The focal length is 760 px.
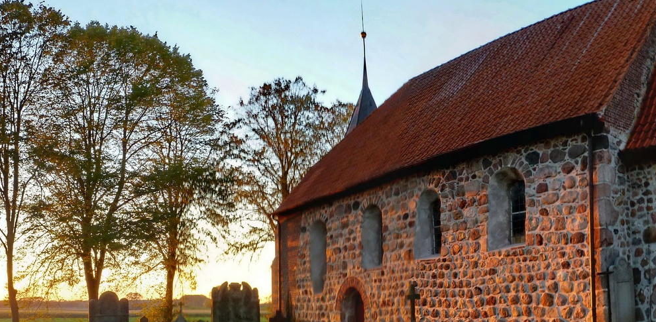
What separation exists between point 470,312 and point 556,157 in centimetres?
405

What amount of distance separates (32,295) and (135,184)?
204 inches

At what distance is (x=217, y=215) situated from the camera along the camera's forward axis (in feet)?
98.8

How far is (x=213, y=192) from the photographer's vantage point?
95.9ft

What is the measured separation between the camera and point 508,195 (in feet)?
53.6

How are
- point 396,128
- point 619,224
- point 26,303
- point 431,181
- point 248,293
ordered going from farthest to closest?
point 26,303 → point 396,128 → point 431,181 → point 619,224 → point 248,293

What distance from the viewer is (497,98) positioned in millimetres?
18044

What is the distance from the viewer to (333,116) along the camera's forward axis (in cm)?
3647

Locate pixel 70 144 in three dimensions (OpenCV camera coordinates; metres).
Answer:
(-8.85, -0.52, 27.82)

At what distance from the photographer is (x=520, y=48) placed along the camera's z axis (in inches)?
804

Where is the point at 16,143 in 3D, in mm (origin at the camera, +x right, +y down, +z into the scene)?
(-10568, -548, 27642)

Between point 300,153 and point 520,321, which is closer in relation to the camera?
point 520,321

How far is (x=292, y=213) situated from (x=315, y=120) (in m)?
11.0

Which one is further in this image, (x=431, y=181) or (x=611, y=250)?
(x=431, y=181)

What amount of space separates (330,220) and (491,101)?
7.11 metres

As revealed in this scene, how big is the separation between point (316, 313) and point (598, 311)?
1161 cm

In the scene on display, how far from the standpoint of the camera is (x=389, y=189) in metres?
19.9

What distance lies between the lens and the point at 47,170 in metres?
27.7

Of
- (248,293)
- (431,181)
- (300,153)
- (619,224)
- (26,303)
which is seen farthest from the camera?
(300,153)

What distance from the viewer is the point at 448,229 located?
1735 centimetres

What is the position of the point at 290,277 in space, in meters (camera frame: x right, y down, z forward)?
(-1.20, 3.92, 25.75)

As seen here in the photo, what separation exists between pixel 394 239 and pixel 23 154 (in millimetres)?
14951

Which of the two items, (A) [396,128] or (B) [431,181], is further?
(A) [396,128]
